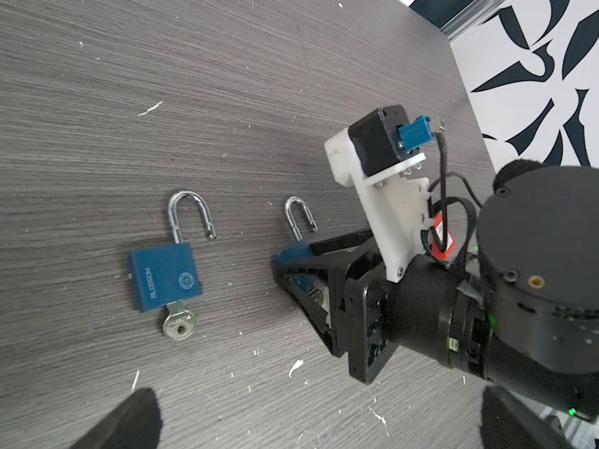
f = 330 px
- The key at x=178, y=329: how far in front of the fingers, along the direction the hand points?
A. 1.6 in
B. 4.0 in
C. 2.5 in
D. 1.0 in
- B
- How should I move, left or right, to get my gripper in line with the key at x=178, y=329?
A. left
B. right
- A
